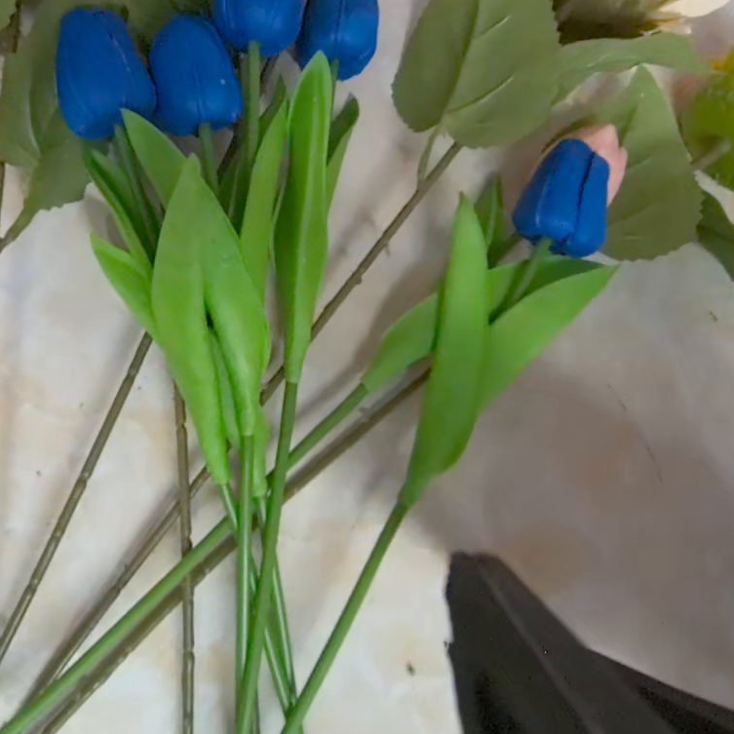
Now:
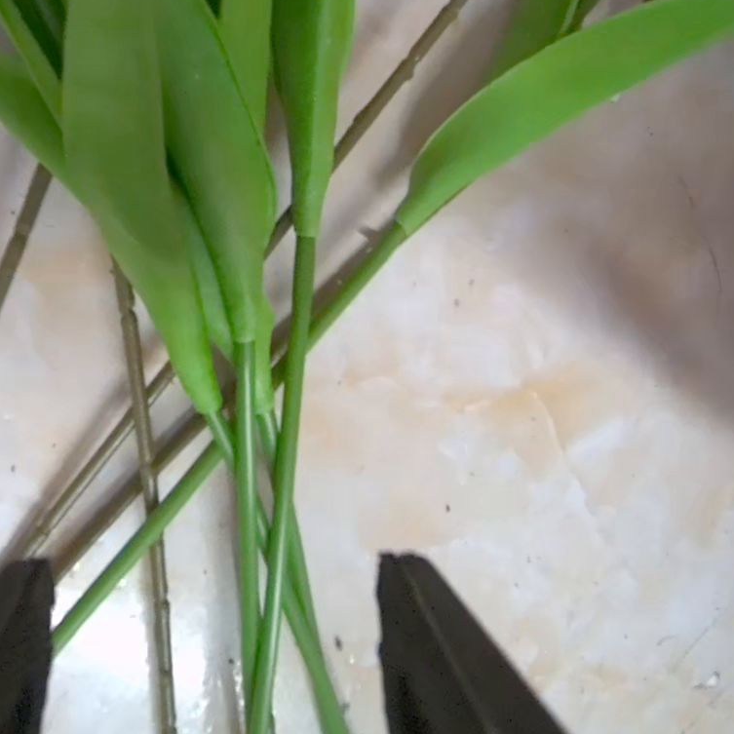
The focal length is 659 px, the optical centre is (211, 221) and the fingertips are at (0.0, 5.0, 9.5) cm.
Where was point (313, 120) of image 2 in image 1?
[296, 307]
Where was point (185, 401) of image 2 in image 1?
[213, 497]
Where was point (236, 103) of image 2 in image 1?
[248, 282]
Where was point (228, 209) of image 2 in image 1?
[239, 342]
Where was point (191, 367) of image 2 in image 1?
[211, 446]
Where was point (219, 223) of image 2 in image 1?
[233, 351]
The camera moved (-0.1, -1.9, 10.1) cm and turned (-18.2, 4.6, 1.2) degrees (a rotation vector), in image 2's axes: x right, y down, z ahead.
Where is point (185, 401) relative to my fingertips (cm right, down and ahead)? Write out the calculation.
Same point in image 1: (213, 497)
Lens distortion: small, but non-square pixels can throw off triangulation
Depth by eye ≈ 17.6 cm
Right of the camera ≈ -0.7 cm
Down from the camera ≈ 4.5 cm
From the fingertips = (right, down, depth) − fingertips = (-0.7, 4.5, 17.6) − (0.0, 5.0, 9.5) = (-0.7, -0.5, 8.1) cm
Between the fingers? no
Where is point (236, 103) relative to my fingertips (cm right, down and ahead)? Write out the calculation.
Same point in image 1: (248, 282)
Lens distortion: small, but non-square pixels can throw off triangulation
Depth by eye ≈ 12.2 cm
Right of the camera ≈ 0.5 cm
Down from the camera ≈ -2.0 cm
From the fingertips = (right, down, depth) − fingertips = (0.5, -2.0, 12.2) − (0.0, 5.0, 9.5) = (0.5, -7.0, 2.7) cm
Between the fingers? no
